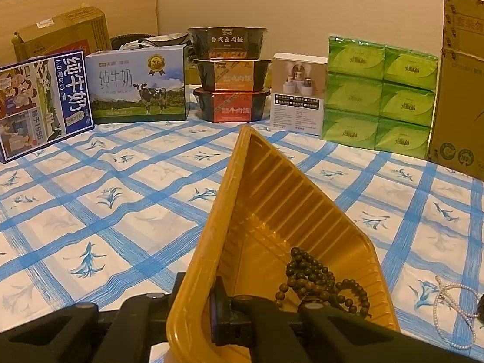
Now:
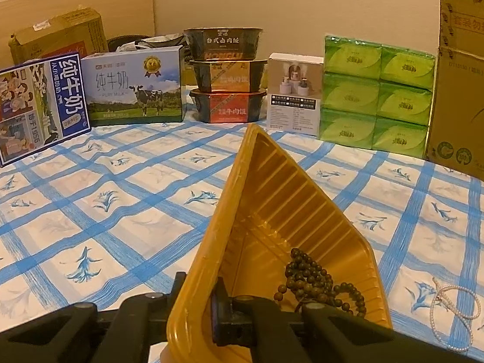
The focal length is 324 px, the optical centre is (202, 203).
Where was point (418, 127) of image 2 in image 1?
[420, 127]
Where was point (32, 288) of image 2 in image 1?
[35, 283]
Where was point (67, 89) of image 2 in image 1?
[71, 86]
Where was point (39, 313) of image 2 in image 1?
[42, 308]
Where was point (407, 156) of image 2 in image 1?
[409, 157]
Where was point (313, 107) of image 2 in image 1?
[316, 106]
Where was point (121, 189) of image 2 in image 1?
[125, 186]
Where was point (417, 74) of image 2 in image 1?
[420, 75]
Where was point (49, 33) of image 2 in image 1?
[52, 31]
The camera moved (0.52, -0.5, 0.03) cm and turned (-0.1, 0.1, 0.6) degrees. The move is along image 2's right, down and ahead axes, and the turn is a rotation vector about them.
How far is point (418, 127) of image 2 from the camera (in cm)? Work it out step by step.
Match in image 1: (420, 127)
Lens distortion: too large to triangulate
Depth ≈ 60.4 cm
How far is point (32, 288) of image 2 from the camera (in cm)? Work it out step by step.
Match in image 1: (35, 283)
Lens distortion: too large to triangulate
Depth ≈ 33.8 cm
